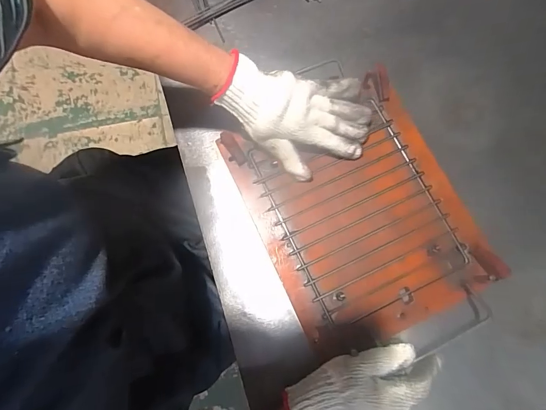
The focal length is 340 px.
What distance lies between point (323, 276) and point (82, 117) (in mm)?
1141

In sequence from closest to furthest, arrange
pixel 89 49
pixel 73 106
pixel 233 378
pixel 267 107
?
1. pixel 89 49
2. pixel 267 107
3. pixel 233 378
4. pixel 73 106

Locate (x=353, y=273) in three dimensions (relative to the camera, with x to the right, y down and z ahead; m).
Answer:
(0.097, 0.083, 0.410)

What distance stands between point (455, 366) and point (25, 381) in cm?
41.9

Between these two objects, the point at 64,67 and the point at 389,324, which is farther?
the point at 64,67

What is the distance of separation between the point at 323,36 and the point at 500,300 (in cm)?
42.3

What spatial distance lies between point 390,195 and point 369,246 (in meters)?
0.069

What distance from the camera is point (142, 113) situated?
122.9 cm

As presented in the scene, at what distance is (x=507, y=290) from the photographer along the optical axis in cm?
41.9

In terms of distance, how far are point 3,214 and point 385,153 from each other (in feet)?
1.300

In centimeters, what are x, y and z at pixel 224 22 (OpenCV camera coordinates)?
(-7.1, -26.5, 49.7)

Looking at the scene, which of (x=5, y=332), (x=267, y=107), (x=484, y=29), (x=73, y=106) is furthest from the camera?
(x=73, y=106)

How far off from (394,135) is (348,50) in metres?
0.148

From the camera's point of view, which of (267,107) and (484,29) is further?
(484,29)

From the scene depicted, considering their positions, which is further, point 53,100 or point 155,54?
point 53,100

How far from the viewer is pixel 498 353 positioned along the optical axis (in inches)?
15.89

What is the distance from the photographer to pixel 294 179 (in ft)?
1.414

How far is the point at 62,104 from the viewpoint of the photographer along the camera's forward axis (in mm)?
1221

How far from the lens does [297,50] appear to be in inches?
19.18

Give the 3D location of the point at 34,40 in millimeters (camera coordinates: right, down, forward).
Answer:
(-215, -149, 309)

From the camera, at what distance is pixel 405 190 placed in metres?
0.431

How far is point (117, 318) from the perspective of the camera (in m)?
0.291

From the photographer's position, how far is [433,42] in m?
0.486
